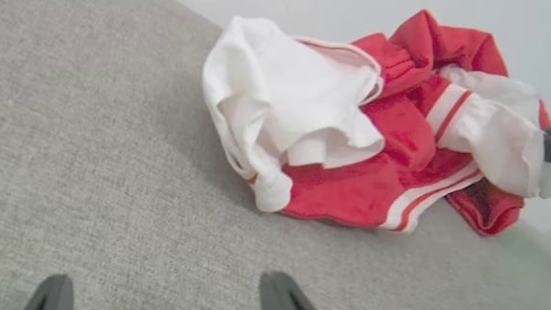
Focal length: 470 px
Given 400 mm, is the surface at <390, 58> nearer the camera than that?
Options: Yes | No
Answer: Yes
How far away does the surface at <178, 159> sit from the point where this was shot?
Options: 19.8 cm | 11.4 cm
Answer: 19.8 cm
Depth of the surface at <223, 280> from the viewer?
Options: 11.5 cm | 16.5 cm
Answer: 16.5 cm
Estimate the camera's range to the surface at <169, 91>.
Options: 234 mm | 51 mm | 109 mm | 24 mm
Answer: 234 mm
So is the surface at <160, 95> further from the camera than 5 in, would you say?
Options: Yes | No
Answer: Yes
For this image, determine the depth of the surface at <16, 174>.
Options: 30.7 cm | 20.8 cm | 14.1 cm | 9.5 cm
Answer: 14.1 cm
